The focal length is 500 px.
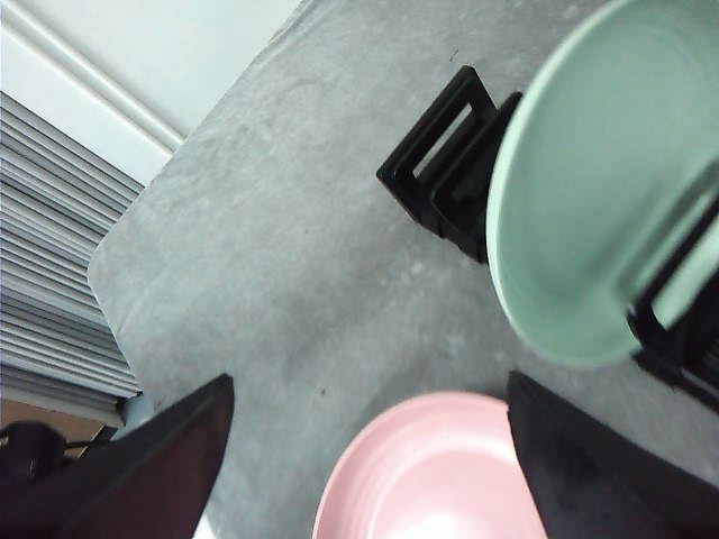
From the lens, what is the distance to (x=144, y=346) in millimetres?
604

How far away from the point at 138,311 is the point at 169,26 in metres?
0.990

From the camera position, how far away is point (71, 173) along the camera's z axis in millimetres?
1334

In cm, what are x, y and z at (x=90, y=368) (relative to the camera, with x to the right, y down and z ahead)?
(-87.8, 31.9, 161.0)

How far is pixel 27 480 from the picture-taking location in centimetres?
40.2

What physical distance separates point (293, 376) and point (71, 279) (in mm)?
1255

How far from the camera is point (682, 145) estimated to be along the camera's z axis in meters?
0.300

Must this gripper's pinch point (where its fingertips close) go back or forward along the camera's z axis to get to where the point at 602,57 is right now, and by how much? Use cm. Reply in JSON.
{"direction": "forward", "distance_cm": 12.0}

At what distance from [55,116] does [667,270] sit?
1.406 m

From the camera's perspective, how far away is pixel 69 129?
50.72 inches

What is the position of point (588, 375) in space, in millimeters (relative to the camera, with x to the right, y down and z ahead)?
(149, 73, 345)

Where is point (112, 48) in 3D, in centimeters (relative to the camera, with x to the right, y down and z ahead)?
(-63.5, -54.6, 126.5)

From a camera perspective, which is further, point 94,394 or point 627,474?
point 94,394

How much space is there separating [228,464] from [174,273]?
26.9 centimetres

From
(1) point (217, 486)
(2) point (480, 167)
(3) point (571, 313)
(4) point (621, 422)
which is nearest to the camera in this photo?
(3) point (571, 313)

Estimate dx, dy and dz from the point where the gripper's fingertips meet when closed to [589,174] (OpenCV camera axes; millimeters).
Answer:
(119, -80, 153)

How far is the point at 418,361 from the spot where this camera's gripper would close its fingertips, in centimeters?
29.6

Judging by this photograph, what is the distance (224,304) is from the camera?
0.563 metres

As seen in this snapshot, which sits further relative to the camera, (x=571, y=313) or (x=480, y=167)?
(x=480, y=167)

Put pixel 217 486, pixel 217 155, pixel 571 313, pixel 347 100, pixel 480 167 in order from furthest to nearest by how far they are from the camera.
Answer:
pixel 217 155, pixel 347 100, pixel 217 486, pixel 480 167, pixel 571 313

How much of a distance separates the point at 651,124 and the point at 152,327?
552 mm

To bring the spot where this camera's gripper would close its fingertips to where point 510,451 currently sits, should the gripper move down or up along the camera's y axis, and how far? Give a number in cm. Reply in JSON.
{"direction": "down", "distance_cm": 9.4}

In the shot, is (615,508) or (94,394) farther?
(94,394)

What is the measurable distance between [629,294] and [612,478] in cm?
26.6

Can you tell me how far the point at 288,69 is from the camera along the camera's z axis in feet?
2.322

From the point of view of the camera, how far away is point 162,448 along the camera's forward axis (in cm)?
8.8

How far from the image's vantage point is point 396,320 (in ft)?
1.444
